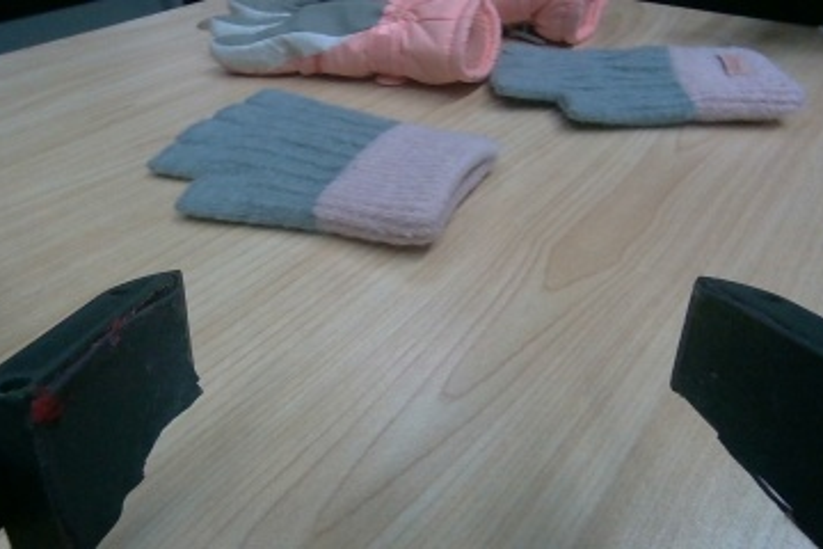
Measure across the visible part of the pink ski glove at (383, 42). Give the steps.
Physical size ≈ 19.0 cm
Edges: (213, 42), (499, 42)
Apparent size = 499 − 213 = 286 px
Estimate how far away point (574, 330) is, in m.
0.163
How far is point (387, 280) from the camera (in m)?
0.184
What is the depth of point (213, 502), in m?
0.126
